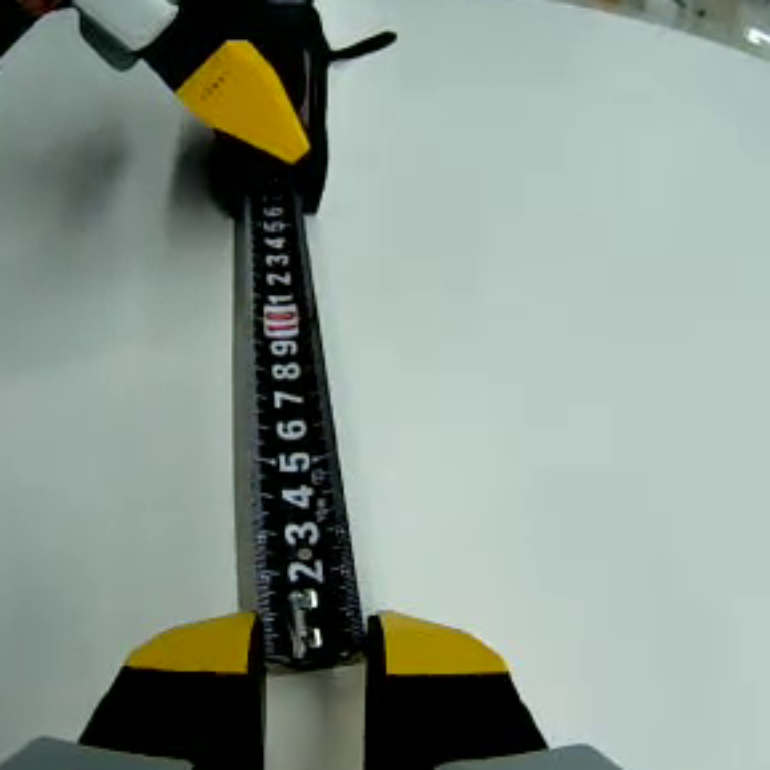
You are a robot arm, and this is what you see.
Does the black numbered blade stretch wider than 6 cm?
Answer:
no
